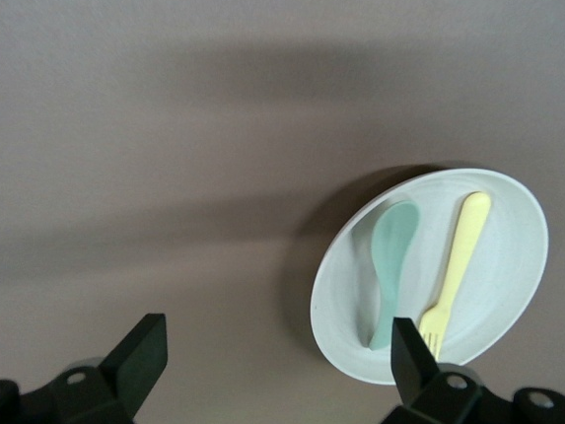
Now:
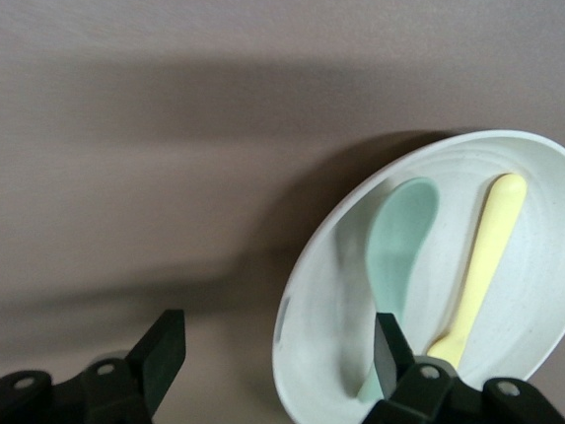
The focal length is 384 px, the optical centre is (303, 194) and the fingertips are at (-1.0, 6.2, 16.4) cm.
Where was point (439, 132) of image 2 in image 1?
[424, 165]
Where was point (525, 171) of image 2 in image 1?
[489, 190]
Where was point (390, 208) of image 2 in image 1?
[387, 220]
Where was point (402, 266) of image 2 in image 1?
[397, 258]
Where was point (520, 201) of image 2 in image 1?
[486, 211]
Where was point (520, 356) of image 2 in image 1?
[494, 322]
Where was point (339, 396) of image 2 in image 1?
[356, 345]
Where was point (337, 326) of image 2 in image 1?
[354, 295]
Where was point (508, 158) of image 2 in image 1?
[476, 182]
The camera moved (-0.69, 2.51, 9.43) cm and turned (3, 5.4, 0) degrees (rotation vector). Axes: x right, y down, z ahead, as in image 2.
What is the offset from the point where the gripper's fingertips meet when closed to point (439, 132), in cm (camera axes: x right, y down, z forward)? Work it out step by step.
In image 1: (424, 165)
Lens distortion: small
With the camera's turn undone = (424, 165) rotated by (-3, -5.4, 0) degrees = (385, 186)
Disparity in x = 385 - 439 = -54 px
Pixels from centre = 385 - 303 = 82 px
Depth = (focal length × move right - pixels from centre × move ahead) / disparity = (384 × (-0.69) - 82 × 9.43) / (-54) = (-264.96 - 773.26) / (-54) = -1038.22 / (-54) = 19.2 cm
Right of the camera = (x - centre x) × depth / focal length = (439 - 303) × 19.2 / 384 = 6.8 cm
Down from the camera = (y - centre y) × depth / focal length = (132 - 194) × 19.2 / 384 = -3.1 cm
Offset = (right, down, depth) - fingertips = (6.8, -3.1, 19.2) - (-1.0, 6.2, 16.4) = (7.8, -9.3, 2.8) cm
If I closed now, would that point be between the fingertips? no
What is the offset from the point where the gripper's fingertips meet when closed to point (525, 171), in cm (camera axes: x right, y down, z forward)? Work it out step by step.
In image 1: (489, 190)
Lens distortion: small
With the camera's turn undone = (489, 190) rotated by (-3, -5.4, 0) degrees = (446, 210)
Disparity in x = 446 - 525 = -79 px
Pixels from centre = 446 - 303 = 143 px
Depth = (focal length × move right - pixels from centre × move ahead) / disparity = (384 × (-0.69) - 143 × 9.43) / (-79) = (-264.96 - 1348.49) / (-79) = -1613.45 / (-79) = 20.4 cm
Right of the camera = (x - centre x) × depth / focal length = (525 - 303) × 20.4 / 384 = 11.8 cm
Down from the camera = (y - centre y) × depth / focal length = (171 - 194) × 20.4 / 384 = -1.2 cm
Offset = (right, down, depth) - fingertips = (11.8, -1.2, 20.4) - (-1.0, 6.2, 16.4) = (12.8, -7.4, 4.0) cm
If I closed now, would that point be between the fingertips? no
